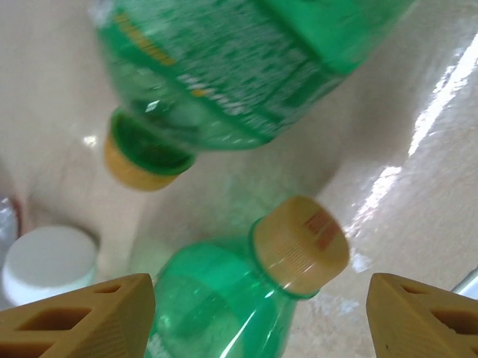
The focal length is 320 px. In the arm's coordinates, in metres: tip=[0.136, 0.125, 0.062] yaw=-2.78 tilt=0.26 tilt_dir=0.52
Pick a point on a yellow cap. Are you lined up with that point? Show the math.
Yellow cap: pixel (300, 245)
Spot straight below the gripper: (268, 268)
Gap right in the picture ≈ 0.009 m
Gap up in the picture ≈ 0.009 m
Picture right, in the arm's axes = (cos(yaw), sin(yaw)) = (cos(-2.78), sin(-2.78)) = (-0.935, -0.354)
Picture up, in the arm's axes = (-sin(yaw), cos(yaw)) = (0.354, -0.935)
Move = gap right * picture right + gap up * picture up = 0.009 * (-0.935, -0.354) + 0.009 * (0.354, -0.935) = (-0.005, -0.012) m
New position = tip + move = (0.136, 0.125) + (-0.005, -0.012) = (0.131, 0.113) m
Length of the move = sqrt((-0.005)^2 + (-0.012)^2) = 0.013 m
Lined up (within 0.02 m)? 0.013 < 0.02, so yes
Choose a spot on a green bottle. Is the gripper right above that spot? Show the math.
Green bottle: pixel (220, 322)
Spot straight below the gripper: (268, 268)
Gap right in the picture ≈ -0.015 m
Gap up in the picture ≈ -0.023 m
Picture right, in the arm's axes = (cos(yaw), sin(yaw)) = (cos(-2.78), sin(-2.78)) = (-0.935, -0.354)
Picture up, in the arm's axes = (-sin(yaw), cos(yaw)) = (0.354, -0.935)
Move = gap right * picture right + gap up * picture up = -0.015 * (-0.935, -0.354) + (-0.023) * (0.354, -0.935) = (0.006, 0.027) m
New position = tip + move = (0.136, 0.125) + (0.006, 0.027) = (0.142, 0.152) m
Length of the move = sqrt(0.006^2 + 0.027^2) = 0.028 m
Lined up (within 0.02 m)? 0.028 >= 0.02, so no
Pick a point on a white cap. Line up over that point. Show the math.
White cap: pixel (45, 261)
Spot straight below the gripper: (268, 268)
Gap right in the picture ≈ -0.115 m
Gap up in the picture ≈ -0.037 m (measured parallel to the ground, though from here the point appears above the landing spot)
Picture right, in the arm's axes = (cos(yaw), sin(yaw)) = (cos(-2.78), sin(-2.78)) = (-0.935, -0.354)
Picture up, in the arm's axes = (-sin(yaw), cos(yaw)) = (0.354, -0.935)
Move = gap right * picture right + gap up * picture up = -0.115 * (-0.935, -0.354) + (-0.037) * (0.354, -0.935) = (0.094, 0.075) m
New position = tip + move = (0.136, 0.125) + (0.094, 0.075) = (0.230, 0.200) m
Length of the move = sqrt(0.094^2 + 0.075^2) = 0.120 m
Lined up already (within 0.02 m)? 0.120 >= 0.02, so no
